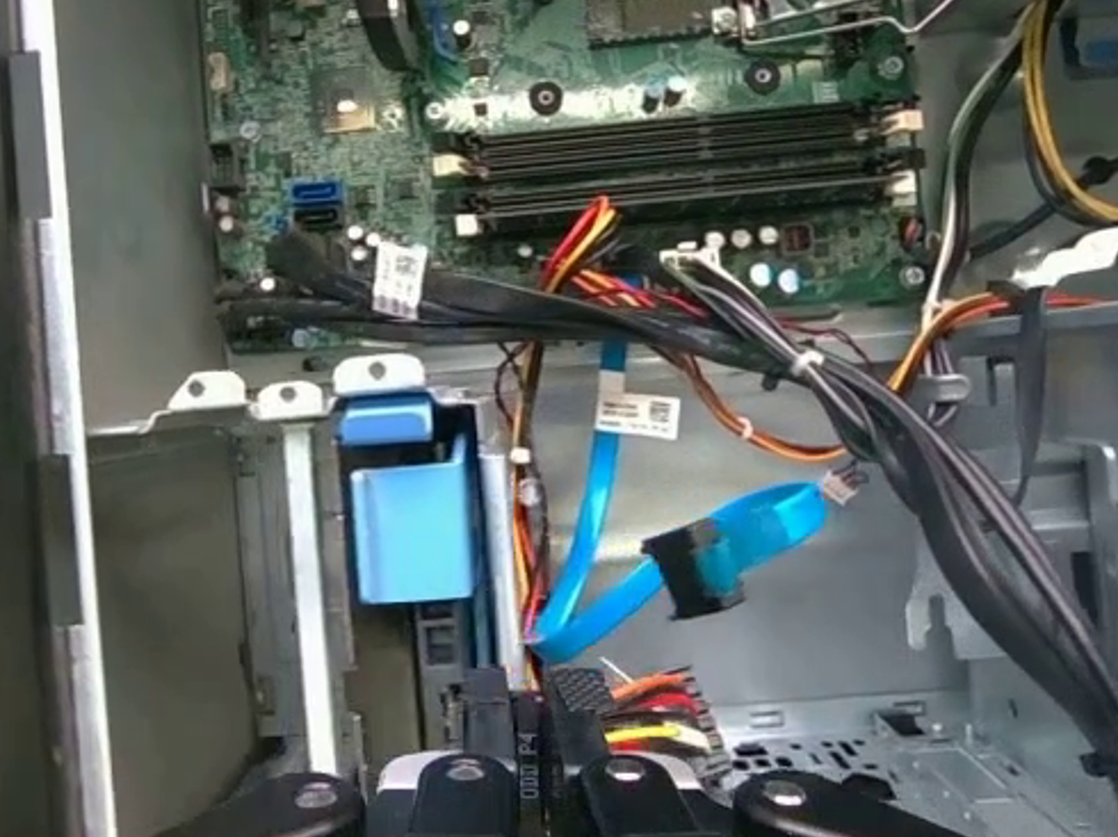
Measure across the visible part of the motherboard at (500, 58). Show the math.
True span ≈ 24.4 cm
Opposite edges: (206, 58), (909, 58)
Apparent span = 909 - 206 = 703 px
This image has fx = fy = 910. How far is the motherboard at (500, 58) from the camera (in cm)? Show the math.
Distance from the camera = focal length × true span / apparent span = 910 × 24.4 / 703 = 31.6 cm
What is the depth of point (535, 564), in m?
0.254
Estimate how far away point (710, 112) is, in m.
0.307
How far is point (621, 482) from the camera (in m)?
0.328
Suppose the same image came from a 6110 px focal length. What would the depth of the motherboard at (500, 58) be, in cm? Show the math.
Distance from the camera = focal length × true span / apparent span = 6110 × 24.4 / 703 = 212.1 cm
